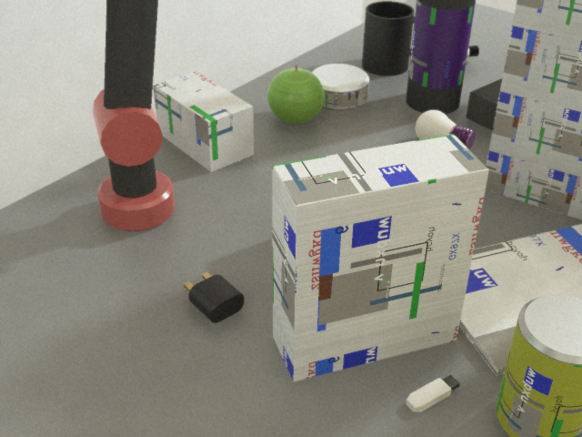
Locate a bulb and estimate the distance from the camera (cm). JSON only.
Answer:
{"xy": [442, 127], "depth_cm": 97.4}

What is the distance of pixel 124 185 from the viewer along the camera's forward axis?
830 millimetres

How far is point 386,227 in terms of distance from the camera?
1.987 ft

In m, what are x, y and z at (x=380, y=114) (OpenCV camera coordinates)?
(0.124, -0.144, 1.070)

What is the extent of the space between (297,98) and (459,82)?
0.231 meters

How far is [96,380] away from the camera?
2.217ft

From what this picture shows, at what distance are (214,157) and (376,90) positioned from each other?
1.022 feet

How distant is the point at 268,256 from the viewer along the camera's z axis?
0.817 m

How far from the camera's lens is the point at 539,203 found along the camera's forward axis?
0.891 meters

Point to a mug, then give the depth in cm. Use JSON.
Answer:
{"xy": [387, 37], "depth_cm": 113.1}

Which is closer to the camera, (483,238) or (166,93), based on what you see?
(483,238)

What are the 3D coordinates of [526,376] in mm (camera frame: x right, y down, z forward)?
(178, 119, 585)

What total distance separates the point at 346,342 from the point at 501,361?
14.1cm

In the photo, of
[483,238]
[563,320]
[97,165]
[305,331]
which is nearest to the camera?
[563,320]

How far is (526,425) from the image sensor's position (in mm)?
607

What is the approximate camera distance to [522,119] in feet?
2.786

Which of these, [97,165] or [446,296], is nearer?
[446,296]

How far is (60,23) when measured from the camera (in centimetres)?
103.0

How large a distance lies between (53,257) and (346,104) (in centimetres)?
46.1
